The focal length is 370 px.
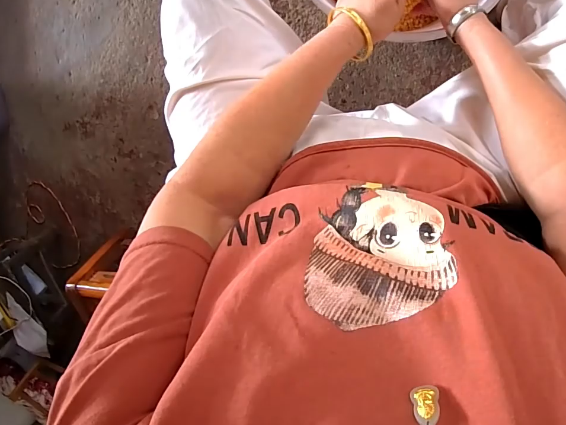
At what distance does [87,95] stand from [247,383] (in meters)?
1.029

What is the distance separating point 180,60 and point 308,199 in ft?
0.898

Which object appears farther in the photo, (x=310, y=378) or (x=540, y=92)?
(x=540, y=92)

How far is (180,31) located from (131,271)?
0.305 m

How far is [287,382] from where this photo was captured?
16.3 cm

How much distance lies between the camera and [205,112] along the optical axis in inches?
16.49

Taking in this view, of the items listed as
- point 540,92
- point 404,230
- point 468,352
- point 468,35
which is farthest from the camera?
point 468,35

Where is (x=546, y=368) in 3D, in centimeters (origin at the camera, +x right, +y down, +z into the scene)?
(12.9, 8.6, 13.9)

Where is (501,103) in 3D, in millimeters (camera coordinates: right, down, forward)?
(207, -106, 294)

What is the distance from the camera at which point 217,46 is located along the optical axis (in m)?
0.397

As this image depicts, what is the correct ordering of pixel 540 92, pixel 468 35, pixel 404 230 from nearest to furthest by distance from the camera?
pixel 404 230 < pixel 540 92 < pixel 468 35

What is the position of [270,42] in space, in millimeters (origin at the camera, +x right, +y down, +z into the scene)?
(-23, -210, 424)

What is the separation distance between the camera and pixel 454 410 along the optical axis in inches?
5.77

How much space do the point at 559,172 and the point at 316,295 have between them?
0.244 meters

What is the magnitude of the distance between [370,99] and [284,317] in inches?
27.04

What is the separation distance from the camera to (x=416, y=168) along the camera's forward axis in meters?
0.300

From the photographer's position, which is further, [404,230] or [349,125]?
[349,125]

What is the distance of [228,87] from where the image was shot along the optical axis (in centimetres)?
40.9

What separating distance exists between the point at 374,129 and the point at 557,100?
0.187 metres

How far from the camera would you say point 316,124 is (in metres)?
0.372

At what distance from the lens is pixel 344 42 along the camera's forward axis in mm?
321

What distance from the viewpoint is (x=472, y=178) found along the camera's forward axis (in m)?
0.302

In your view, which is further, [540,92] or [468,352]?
[540,92]
